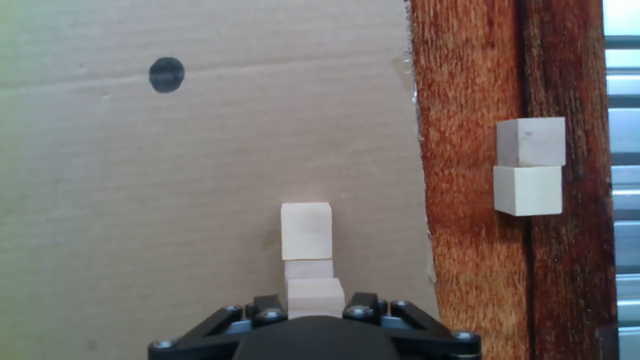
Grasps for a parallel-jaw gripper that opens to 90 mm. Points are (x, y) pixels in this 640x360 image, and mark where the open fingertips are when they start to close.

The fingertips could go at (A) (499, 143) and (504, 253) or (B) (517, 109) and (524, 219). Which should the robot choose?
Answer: B

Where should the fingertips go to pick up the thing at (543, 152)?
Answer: [[504, 225], [535, 103]]

